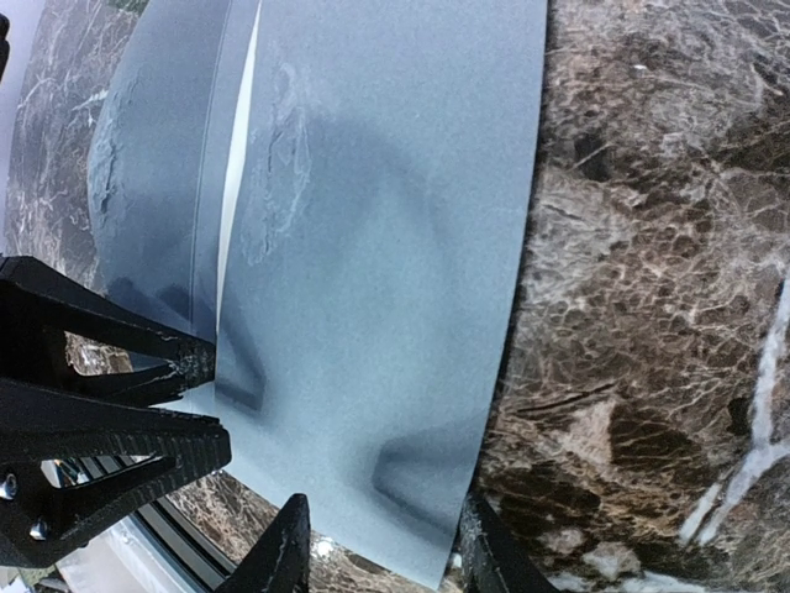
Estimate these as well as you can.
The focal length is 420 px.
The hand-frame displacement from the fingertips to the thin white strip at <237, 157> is 45 mm left, 74 mm up and 65 mm forward.
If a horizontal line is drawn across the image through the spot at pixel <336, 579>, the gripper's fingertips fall above it.
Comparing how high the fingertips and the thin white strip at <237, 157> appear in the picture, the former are lower.
